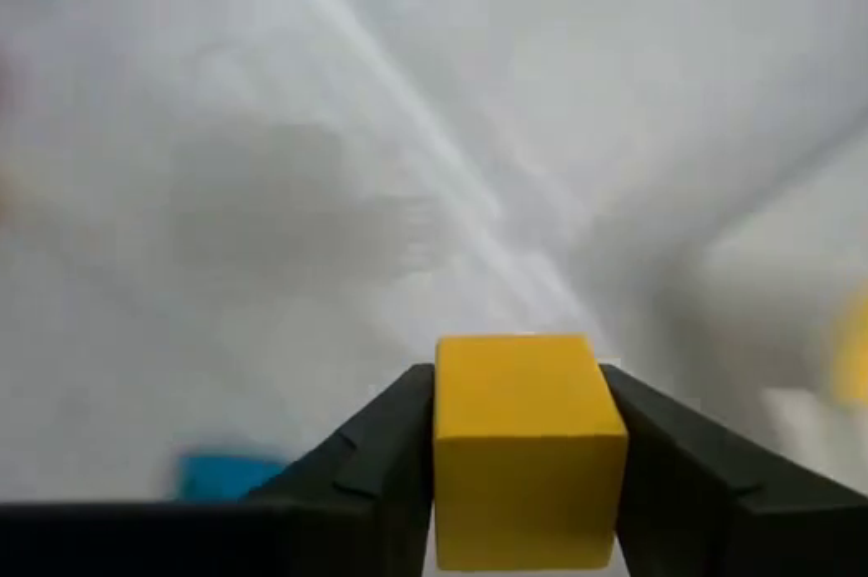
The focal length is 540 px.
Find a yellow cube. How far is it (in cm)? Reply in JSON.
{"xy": [530, 446], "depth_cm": 8.2}
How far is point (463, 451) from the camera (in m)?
0.082
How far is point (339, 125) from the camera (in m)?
0.187
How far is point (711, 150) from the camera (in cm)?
22.9
